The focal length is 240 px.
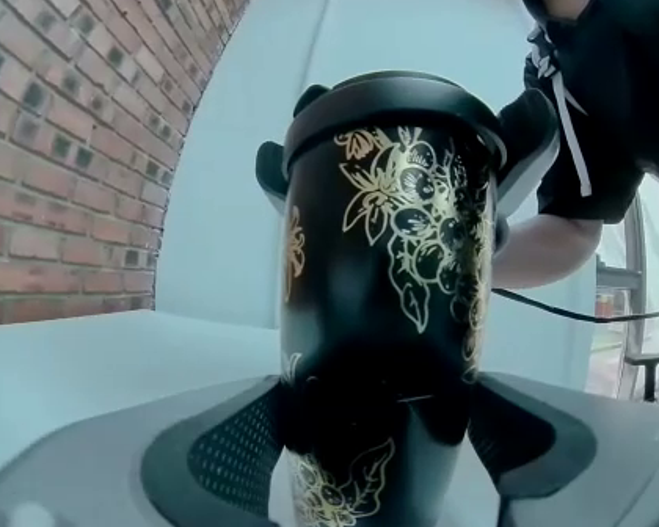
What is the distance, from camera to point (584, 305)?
472 millimetres

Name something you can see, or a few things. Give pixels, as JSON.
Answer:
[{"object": "brick wall", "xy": [41, 102]}]

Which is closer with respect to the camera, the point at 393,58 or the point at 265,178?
the point at 265,178

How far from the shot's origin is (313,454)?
0.089 metres

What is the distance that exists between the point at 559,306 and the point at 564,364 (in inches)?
8.25

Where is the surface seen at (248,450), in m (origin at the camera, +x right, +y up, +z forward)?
(-0.036, -0.076, 0.082)

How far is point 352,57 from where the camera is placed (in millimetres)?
658

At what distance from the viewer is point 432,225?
0.250ft

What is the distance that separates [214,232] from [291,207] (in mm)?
634

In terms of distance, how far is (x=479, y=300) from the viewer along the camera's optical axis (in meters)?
0.081

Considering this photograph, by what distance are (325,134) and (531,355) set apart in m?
0.794

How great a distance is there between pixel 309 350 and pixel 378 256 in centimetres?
4.5

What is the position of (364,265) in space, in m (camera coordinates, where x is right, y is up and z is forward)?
(0.012, -0.001, 0.080)

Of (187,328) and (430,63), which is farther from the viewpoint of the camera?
(430,63)

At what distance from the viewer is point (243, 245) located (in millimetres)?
636

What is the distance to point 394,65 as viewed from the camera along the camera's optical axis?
2.105 ft

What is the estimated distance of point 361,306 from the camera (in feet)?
0.262

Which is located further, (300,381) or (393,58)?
(393,58)
